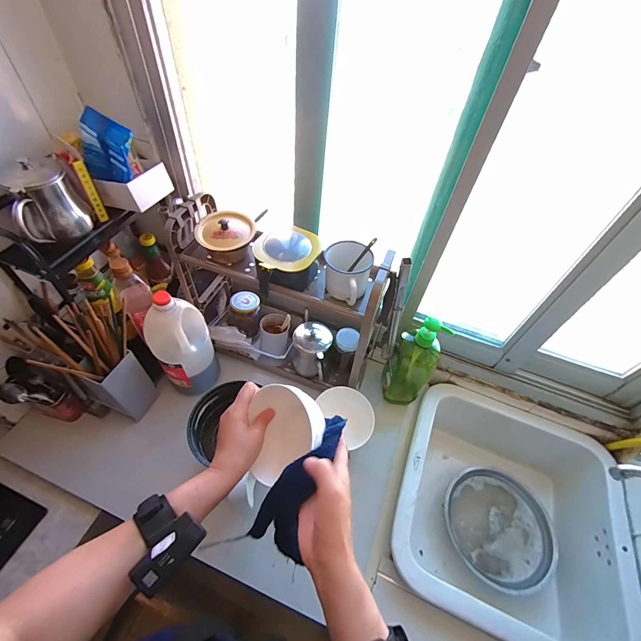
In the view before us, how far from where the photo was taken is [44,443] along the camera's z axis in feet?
2.347

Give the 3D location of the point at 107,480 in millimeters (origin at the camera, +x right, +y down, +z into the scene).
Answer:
(-443, 333, 691)

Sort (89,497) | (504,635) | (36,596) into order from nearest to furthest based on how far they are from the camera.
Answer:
(36,596) → (504,635) → (89,497)

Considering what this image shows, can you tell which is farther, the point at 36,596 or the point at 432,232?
the point at 432,232

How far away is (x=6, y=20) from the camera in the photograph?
0.524 m

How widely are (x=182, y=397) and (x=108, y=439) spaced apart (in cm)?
17.0

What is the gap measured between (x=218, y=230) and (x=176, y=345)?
24.1 centimetres

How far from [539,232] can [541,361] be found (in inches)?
12.04

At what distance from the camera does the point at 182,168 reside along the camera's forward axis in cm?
70.2

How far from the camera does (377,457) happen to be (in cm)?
75.3

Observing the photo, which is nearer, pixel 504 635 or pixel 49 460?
pixel 504 635

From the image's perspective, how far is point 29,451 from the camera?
70.4 cm

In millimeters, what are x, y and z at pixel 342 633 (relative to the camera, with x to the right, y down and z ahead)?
(20, 278, 296)

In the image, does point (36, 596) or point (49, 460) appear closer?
point (36, 596)

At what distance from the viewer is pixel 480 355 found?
780 millimetres

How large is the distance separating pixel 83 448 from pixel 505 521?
38.55 inches

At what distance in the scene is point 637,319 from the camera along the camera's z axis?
0.694 meters

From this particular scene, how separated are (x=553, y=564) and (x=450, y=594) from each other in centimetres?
33.6

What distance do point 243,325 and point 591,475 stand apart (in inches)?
35.33

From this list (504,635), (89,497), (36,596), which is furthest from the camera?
(89,497)

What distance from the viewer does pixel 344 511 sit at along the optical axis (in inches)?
13.15

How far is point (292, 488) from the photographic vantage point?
1.551 feet

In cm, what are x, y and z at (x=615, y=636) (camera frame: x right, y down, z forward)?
(53.2, 57.0, 59.9)
